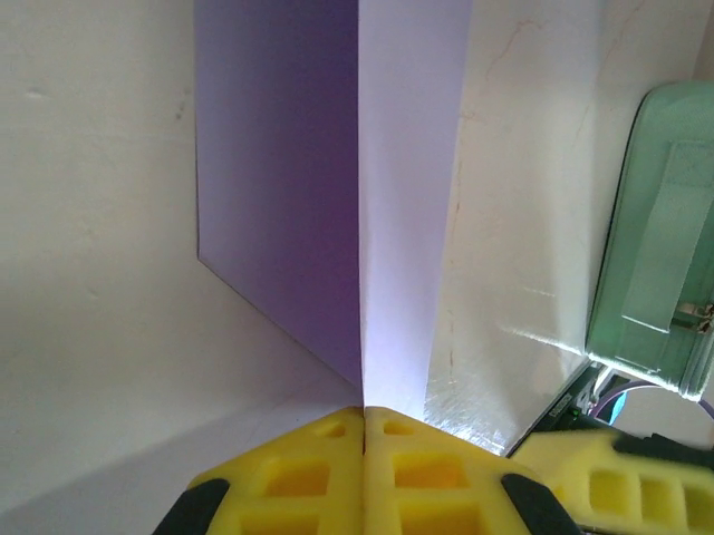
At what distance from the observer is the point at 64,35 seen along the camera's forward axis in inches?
2.80

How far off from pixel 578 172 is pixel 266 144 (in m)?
0.25

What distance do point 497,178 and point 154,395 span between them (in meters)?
0.16

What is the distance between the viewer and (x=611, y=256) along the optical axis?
36.7 cm

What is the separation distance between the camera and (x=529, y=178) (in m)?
0.22

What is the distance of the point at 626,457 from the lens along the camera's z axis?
122 millimetres

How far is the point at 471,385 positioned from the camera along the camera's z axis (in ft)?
0.78

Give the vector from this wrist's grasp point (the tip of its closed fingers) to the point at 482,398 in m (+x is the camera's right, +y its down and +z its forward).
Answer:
(0.071, 0.042, 0.161)

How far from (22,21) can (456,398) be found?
21.8cm

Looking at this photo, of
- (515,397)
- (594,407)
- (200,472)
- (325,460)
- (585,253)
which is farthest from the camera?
(594,407)

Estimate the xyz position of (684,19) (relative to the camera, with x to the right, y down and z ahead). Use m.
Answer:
(0.274, -0.208, 0.365)

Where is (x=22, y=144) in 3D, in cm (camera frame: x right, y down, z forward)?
(-5.5, -2.0, 7.1)

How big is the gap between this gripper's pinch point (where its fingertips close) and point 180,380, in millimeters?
46

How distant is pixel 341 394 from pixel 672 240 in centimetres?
30.3

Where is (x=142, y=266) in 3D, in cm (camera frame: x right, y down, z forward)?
(-4.5, 0.0, 9.1)

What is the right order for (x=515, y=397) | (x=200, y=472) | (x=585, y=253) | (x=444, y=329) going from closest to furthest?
(x=200, y=472), (x=444, y=329), (x=515, y=397), (x=585, y=253)

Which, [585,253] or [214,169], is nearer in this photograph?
[214,169]

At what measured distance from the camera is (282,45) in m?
0.07

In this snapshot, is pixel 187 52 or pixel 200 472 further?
pixel 200 472

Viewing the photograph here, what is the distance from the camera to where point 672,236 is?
32.5cm

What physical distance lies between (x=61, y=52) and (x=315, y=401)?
0.370 ft

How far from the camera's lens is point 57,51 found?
0.234ft

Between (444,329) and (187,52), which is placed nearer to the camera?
(187,52)

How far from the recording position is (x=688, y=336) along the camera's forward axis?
0.34 meters

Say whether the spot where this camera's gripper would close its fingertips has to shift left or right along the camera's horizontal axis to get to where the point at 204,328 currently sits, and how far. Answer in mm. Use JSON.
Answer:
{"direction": "left", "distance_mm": 38}

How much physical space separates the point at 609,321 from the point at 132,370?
395 mm

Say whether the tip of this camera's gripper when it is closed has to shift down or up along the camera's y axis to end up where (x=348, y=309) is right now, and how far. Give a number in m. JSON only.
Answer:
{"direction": "up", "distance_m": 0.027}
